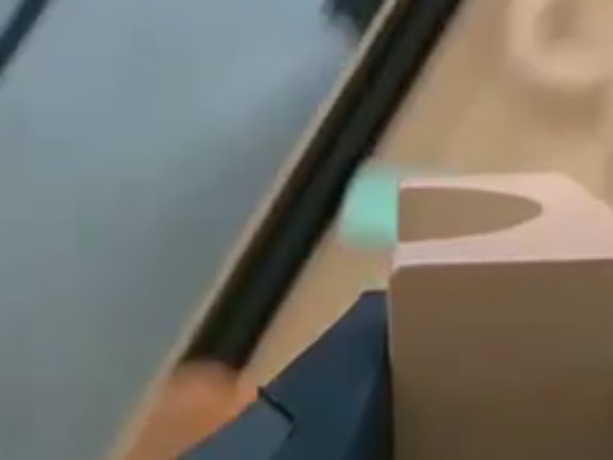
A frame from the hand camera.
viewer distance to pixel 596,443 - 3.3 inches
pixel 303,105 camera distance - 54.4 inches
pixel 303,410 distance to camera - 2.9 inches
more remote of pixel 148,255 and pixel 535,133 - pixel 148,255
Euclidean pixel 303,410–pixel 596,443 - 1.3 inches
which nearer pixel 593,402 vs pixel 166,418 - pixel 593,402
